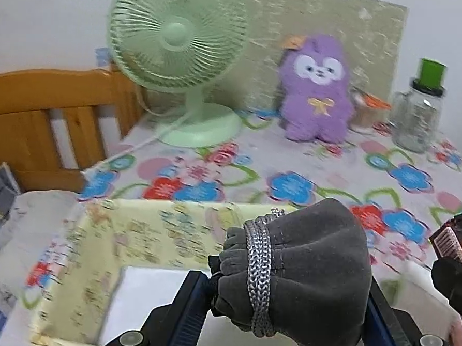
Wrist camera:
With two side-by-side cameras at this spot, which would have the smaller pixel offset between views: the purple plush or the dark grey fleece drawstring pouch?
[A] the purple plush
[B] the dark grey fleece drawstring pouch
A
If the green desk fan and the dark grey fleece drawstring pouch got mixed up and traded places, where would the dark grey fleece drawstring pouch sit relative to the green desk fan afterward, left or right?
[A] right
[B] left
B
Which side edge of the image does the dark grey fleece drawstring pouch fail to be nearer to than the green desk fan, right or left?
[A] left
[B] right
A
Sorting objects by depth in ascending order, with depth measured from the camera, which comes last, the dark grey fleece drawstring pouch or the green desk fan?
[A] the dark grey fleece drawstring pouch
[B] the green desk fan
B
If the robot grabbed at the view's centre and missed the purple plush, which way should the next attempt move, right or left?
[A] right
[B] left
A
If you faced the camera, which of your ears, left or right, would be nearer to the purple plush?
[A] right
[B] left
B
